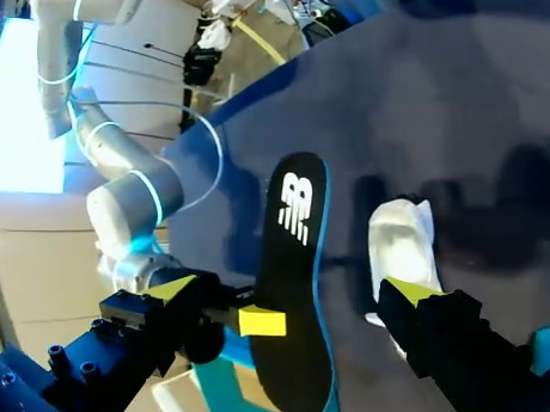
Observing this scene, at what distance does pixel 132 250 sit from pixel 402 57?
0.56 m

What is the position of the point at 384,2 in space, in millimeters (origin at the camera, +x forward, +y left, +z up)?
(584, -359, 678)

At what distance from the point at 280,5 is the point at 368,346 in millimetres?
1791

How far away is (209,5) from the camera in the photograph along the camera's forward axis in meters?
1.98

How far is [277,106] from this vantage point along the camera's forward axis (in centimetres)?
55.0

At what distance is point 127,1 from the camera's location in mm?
204

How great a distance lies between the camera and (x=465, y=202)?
0.30 m

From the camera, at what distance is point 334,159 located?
460 mm

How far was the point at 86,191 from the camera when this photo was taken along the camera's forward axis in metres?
1.52

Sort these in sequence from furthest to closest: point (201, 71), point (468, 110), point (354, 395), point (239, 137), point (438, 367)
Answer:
1. point (201, 71)
2. point (239, 137)
3. point (354, 395)
4. point (468, 110)
5. point (438, 367)

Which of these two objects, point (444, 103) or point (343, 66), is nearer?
point (444, 103)

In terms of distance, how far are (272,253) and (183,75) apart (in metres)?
2.49

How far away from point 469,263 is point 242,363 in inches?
17.77

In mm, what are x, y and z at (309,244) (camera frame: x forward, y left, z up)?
(195, -26, -30)

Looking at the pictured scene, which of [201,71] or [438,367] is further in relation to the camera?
[201,71]

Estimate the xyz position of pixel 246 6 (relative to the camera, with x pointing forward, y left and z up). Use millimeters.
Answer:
(1777, 295, 1810)

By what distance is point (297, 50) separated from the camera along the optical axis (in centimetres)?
143.3

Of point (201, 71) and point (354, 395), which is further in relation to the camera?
point (201, 71)

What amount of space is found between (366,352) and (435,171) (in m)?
0.36

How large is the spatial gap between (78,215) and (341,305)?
1.92 m

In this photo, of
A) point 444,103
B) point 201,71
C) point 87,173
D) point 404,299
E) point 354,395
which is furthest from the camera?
point 201,71

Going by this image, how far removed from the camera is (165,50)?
1965 millimetres

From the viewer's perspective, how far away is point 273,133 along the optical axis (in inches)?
22.02
